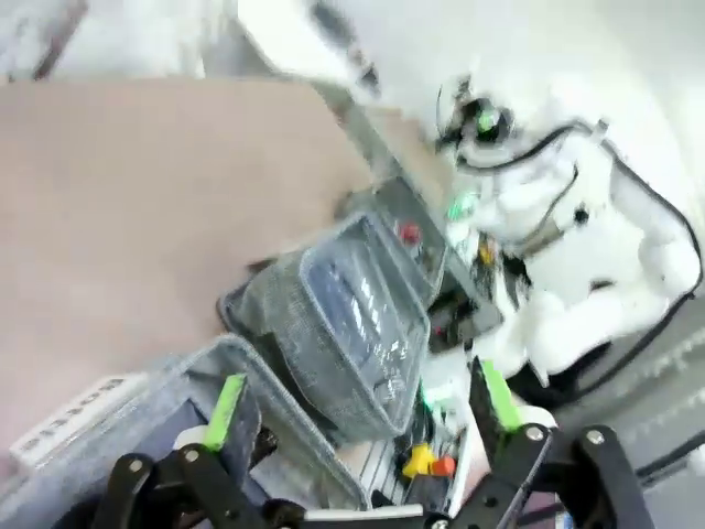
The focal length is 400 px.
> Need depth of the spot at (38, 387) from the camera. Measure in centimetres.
Somewhere near 22.4 cm.
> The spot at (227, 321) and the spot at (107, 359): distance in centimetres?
About 14.7 cm, straight-line.
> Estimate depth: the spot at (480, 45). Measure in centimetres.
Approximately 263.4 cm.
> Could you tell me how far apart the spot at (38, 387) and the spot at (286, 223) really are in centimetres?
Roughly 43.5 cm.
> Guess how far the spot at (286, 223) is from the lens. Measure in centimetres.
It's 60.5 cm away.
